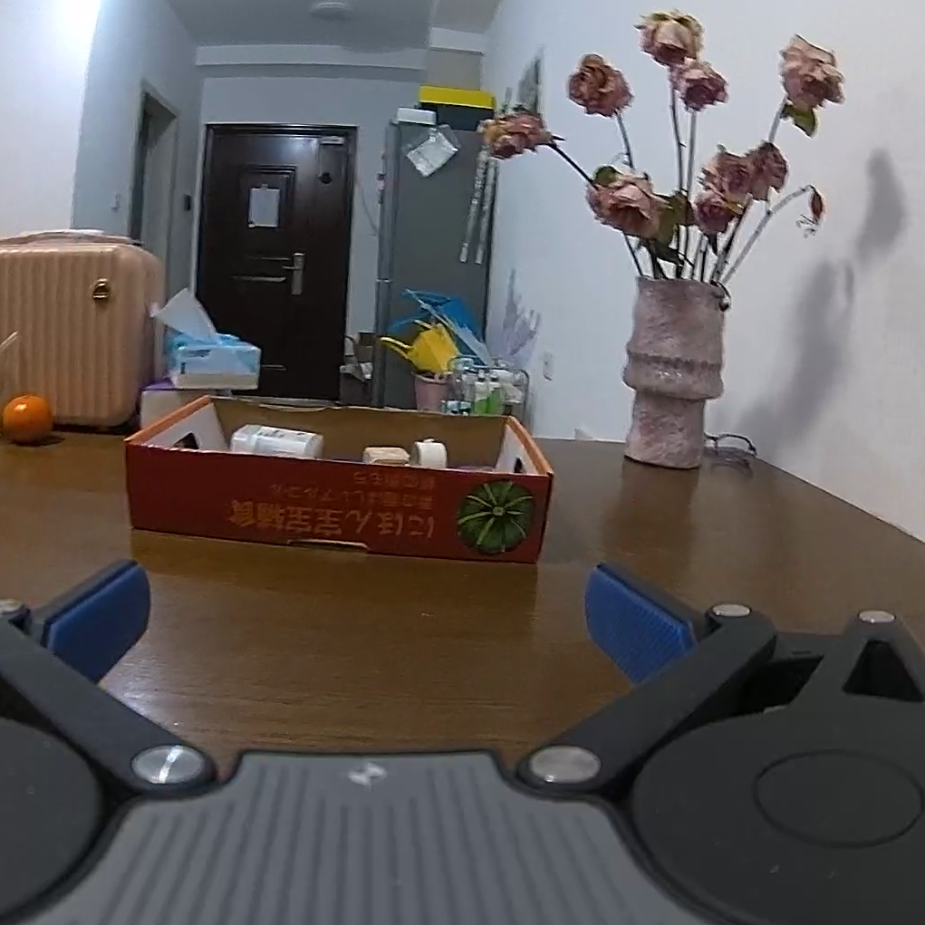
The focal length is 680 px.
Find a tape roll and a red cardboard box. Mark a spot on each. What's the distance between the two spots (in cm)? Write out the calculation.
Tape roll: at (430, 448), depth ≈ 64.9 cm
Red cardboard box: at (486, 508), depth ≈ 47.7 cm
Gap in the image plane ≈ 4.2 cm
Depth gap = 64.9 − 47.7 = 17.2 cm
Distance = √(gap in the image plane² + depth gap²) = √(4.2² + 17.2²) = 17.7 cm
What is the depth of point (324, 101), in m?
4.665
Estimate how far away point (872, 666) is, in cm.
6.9
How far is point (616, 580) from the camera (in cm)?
12.2
